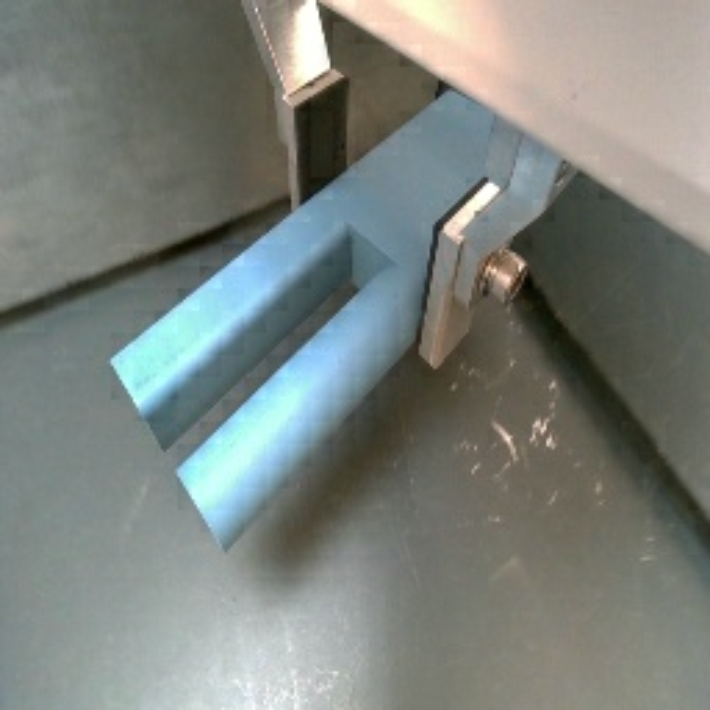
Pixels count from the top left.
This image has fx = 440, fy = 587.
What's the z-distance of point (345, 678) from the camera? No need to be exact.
13 cm
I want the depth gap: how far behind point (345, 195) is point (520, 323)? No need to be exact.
4 cm
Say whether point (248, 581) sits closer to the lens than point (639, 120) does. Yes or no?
No
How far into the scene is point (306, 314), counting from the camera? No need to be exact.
15 cm
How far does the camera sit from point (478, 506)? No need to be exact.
16 cm
